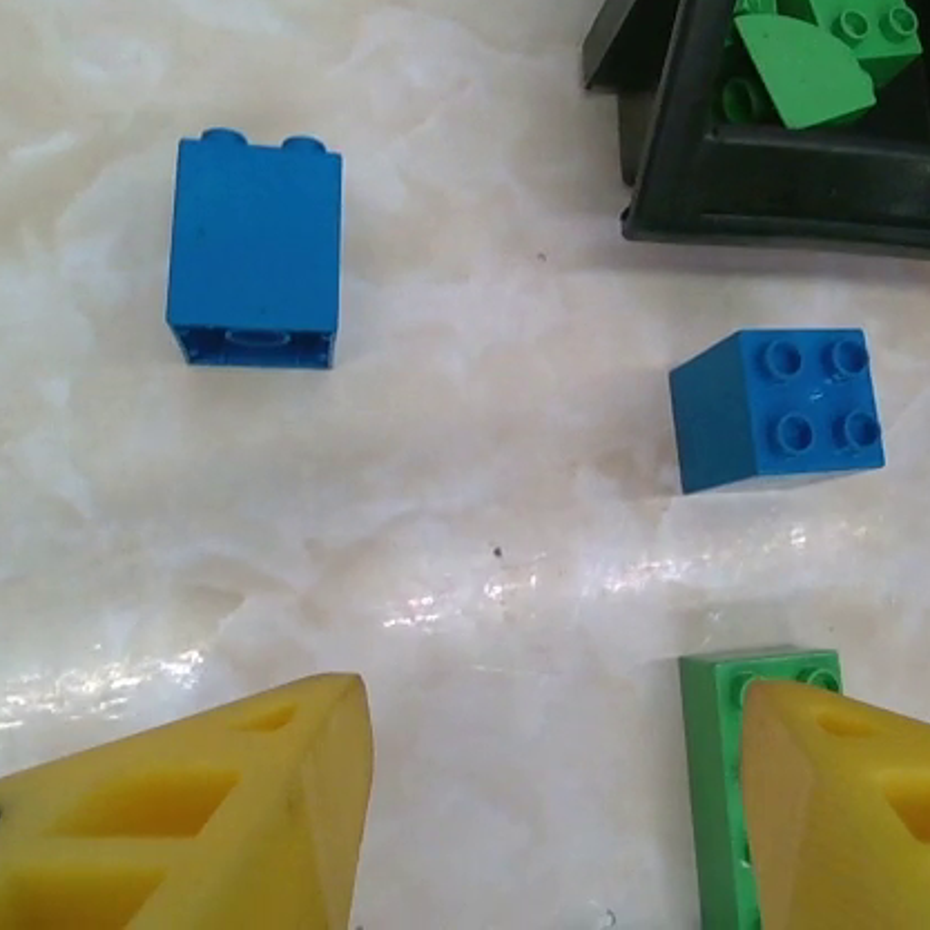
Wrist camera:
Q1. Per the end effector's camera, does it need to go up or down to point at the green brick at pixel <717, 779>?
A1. Down, in its own frame.

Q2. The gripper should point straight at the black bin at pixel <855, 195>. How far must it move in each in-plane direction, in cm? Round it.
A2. Needs 7cm to the right and 3cm up to point at the black bin at pixel <855, 195>.

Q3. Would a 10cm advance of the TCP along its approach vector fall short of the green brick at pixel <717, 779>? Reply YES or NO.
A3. NO

